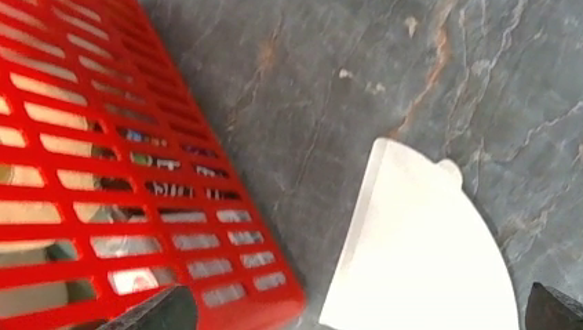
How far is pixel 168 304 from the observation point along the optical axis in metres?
0.131

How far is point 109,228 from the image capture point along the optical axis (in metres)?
0.236

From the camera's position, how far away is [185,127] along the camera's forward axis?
14.19 inches

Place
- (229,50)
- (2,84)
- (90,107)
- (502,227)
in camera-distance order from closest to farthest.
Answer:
(2,84), (90,107), (502,227), (229,50)

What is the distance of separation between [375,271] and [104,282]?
0.172 m

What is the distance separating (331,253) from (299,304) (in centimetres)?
3.6

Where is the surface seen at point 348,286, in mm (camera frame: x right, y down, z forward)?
(34, 72, 346)

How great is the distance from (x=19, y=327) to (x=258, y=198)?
221mm

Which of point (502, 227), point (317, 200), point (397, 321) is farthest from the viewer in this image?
point (317, 200)

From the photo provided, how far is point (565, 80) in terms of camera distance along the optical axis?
0.294 meters

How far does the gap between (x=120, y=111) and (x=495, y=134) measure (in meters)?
0.192

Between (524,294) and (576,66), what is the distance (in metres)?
0.120

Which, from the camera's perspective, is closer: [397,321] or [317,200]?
[397,321]

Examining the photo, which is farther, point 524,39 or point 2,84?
point 524,39

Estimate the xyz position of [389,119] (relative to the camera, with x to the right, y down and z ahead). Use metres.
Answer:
(0.057, -0.026, 0.341)

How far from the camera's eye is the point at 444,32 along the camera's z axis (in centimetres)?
32.8

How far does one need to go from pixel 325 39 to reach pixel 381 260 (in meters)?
0.136

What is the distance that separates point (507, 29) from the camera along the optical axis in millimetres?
311

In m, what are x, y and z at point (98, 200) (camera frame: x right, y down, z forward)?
(-0.074, 0.015, 0.243)

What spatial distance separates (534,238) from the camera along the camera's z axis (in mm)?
295

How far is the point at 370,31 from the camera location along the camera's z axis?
351 millimetres

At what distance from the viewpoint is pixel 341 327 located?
34.6 centimetres

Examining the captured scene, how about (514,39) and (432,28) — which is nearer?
(514,39)
